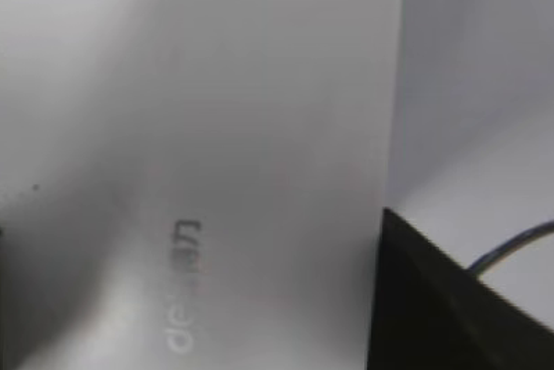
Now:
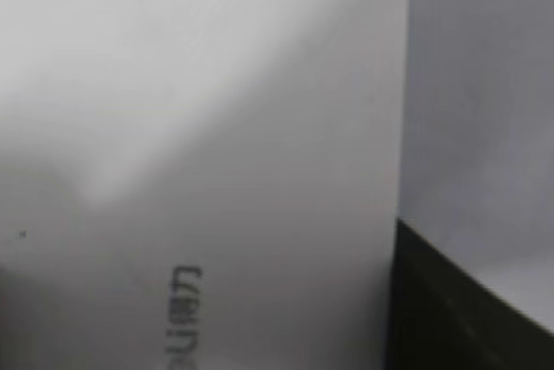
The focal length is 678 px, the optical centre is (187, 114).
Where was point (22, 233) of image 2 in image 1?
moved
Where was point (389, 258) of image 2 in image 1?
on the gripper
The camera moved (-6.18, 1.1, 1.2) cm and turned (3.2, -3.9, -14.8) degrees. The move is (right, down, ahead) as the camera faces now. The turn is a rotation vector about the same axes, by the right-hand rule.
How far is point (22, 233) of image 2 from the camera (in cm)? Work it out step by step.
In image 1: it moved, so can't triangulate
Estimated depth ≈ 10.0 cm
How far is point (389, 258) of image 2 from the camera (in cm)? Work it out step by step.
In image 1: it moves with the camera, so can't triangulate
Estimated depth ≈ 10.1 cm
